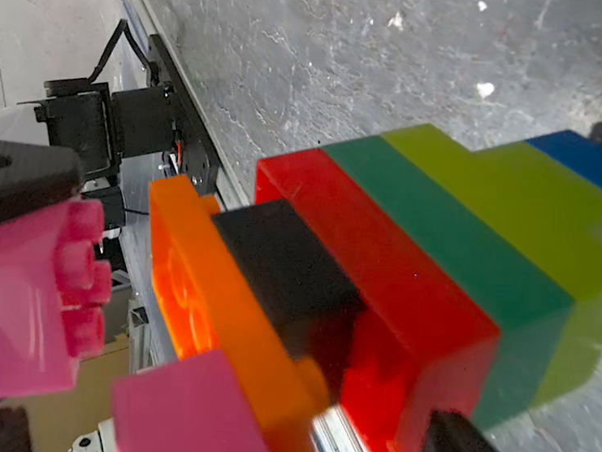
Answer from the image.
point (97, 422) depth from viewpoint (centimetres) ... 108
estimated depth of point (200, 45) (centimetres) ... 46
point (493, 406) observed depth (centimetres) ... 13
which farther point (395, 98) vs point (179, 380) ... point (395, 98)
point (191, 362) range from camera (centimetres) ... 10
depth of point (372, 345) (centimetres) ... 12
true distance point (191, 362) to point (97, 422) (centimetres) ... 110
